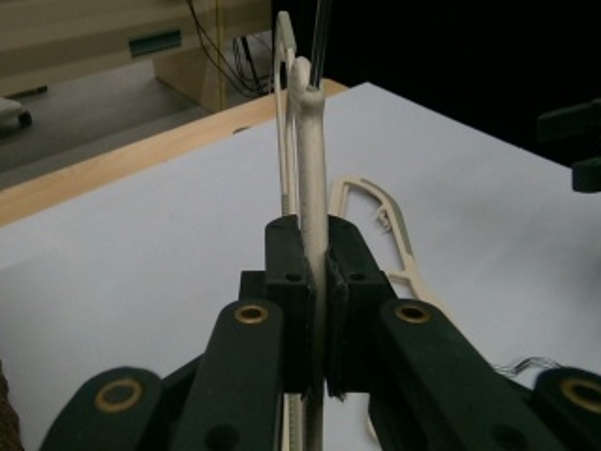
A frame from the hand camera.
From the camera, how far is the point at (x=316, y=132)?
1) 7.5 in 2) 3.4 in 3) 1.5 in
2)
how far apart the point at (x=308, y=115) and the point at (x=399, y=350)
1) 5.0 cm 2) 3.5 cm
1)
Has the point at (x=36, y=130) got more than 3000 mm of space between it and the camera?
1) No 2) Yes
1)
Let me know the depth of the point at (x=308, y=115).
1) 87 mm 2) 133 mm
1)
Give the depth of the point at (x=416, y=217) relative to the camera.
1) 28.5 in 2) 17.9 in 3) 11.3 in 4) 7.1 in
2)
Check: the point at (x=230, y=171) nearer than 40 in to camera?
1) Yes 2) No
1)
